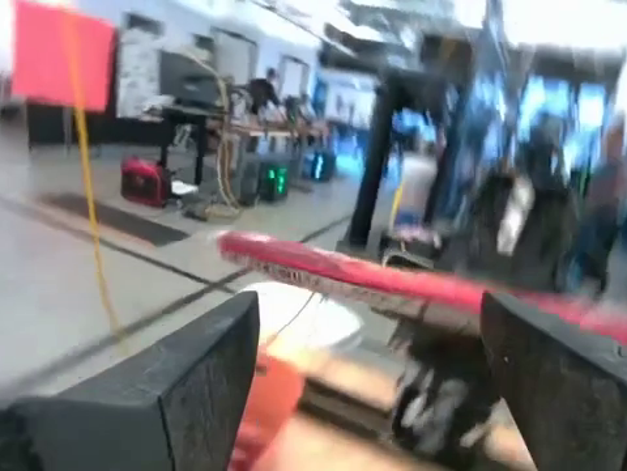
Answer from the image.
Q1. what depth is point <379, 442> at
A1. 0.61m

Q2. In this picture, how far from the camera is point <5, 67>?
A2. 4.79m

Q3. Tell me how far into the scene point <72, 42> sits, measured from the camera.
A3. 4.68m

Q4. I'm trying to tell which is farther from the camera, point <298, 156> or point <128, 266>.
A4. point <298, 156>

